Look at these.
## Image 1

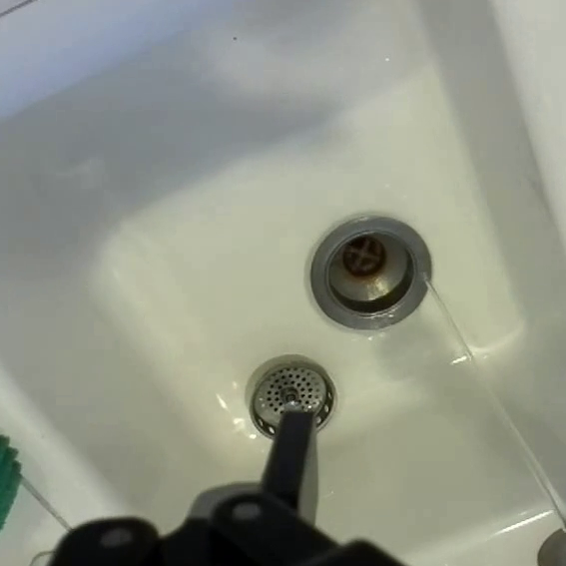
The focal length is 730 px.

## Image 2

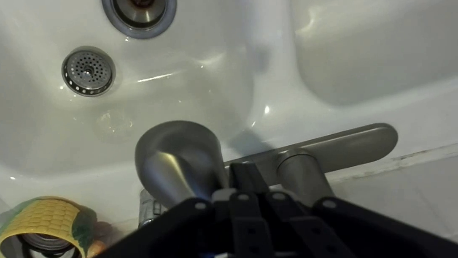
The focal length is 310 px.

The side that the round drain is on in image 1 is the right.
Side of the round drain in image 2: left.
